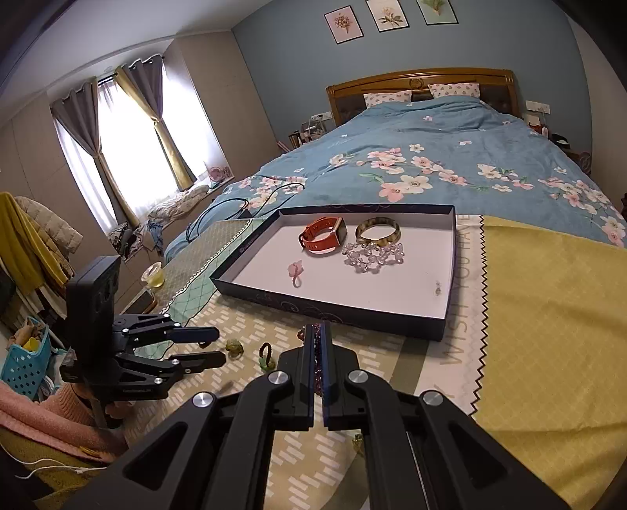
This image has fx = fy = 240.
- camera-to-point [149, 260] distance: 70.0in
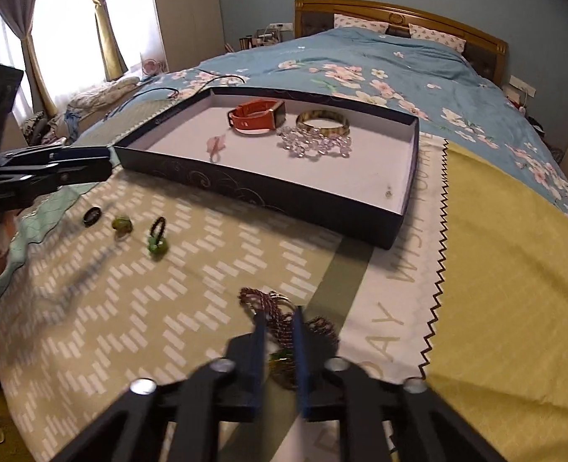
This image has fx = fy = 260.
- camera-to-point [434, 197] distance: 7.7in
